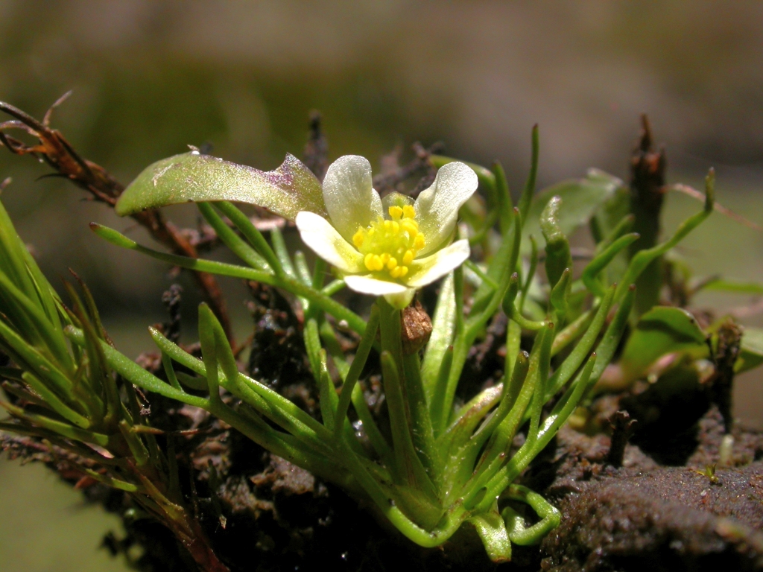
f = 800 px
- the broad green leaf at [224, 185] depth from viewpoint: 43 millimetres
- the white petal at [443, 202] depth from viewpoint: 45 millimetres
- nearer to lens (the spot at pixel [629, 199] / the white flower at [389, 229]): The white flower at [389, 229]
- distance the spot at pixel [641, 405] to the broad green leaf at [224, 185]: 38 millimetres
- closer to viewer the spot at pixel [641, 405] vs the spot at pixel [58, 375]: The spot at pixel [58, 375]
